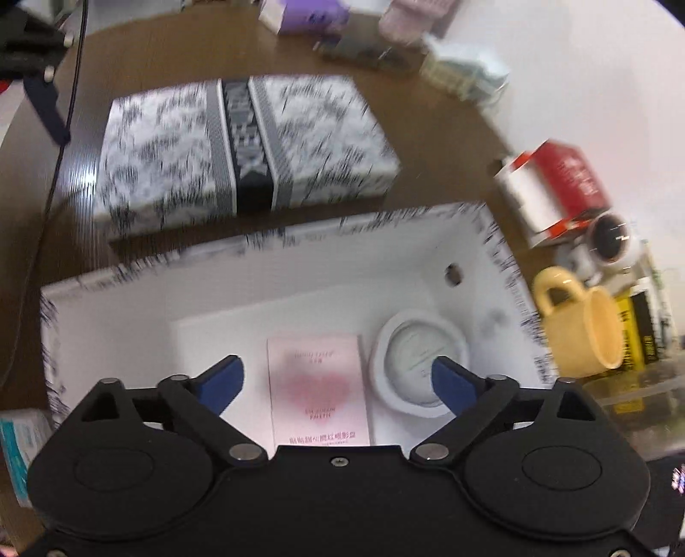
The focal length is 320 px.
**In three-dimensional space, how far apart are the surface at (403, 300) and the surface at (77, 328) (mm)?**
244 millimetres

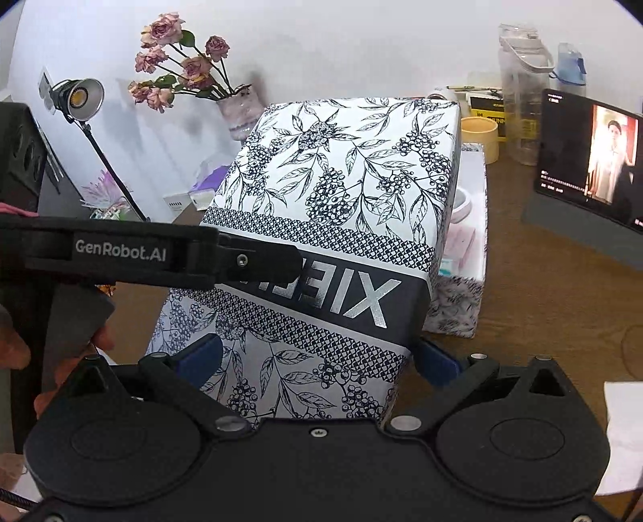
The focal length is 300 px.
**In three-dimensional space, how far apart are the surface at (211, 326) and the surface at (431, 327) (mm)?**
248 millimetres

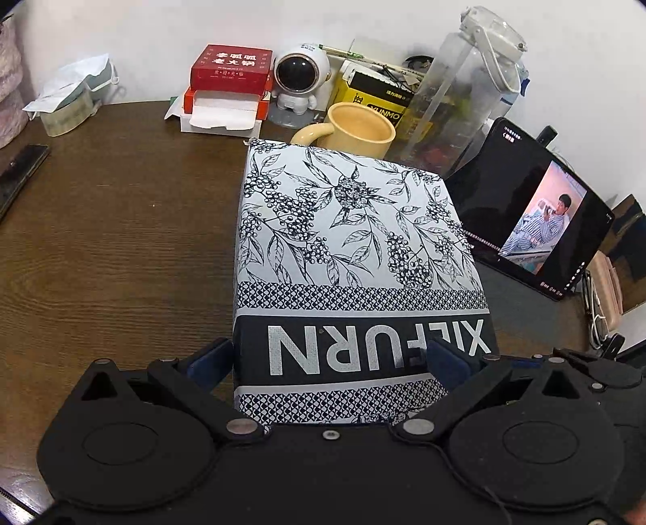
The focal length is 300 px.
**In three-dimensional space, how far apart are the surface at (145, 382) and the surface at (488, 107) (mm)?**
435 millimetres

